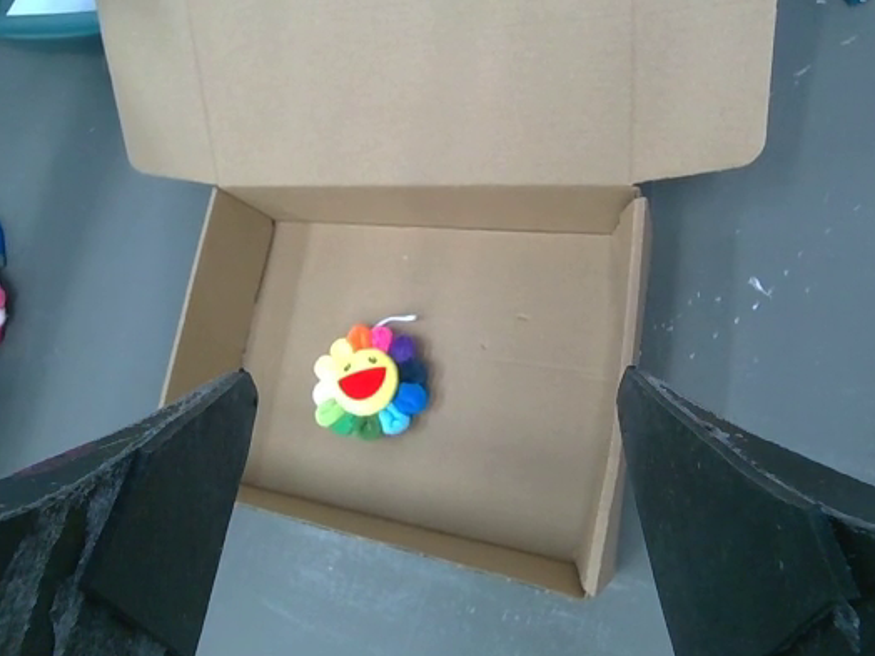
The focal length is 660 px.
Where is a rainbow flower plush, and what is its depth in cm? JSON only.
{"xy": [369, 394], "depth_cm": 37.7}
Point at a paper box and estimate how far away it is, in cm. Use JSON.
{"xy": [424, 89], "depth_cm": 33.0}
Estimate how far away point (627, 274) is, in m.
0.313
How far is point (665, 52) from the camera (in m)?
0.278
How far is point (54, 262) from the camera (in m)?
0.536
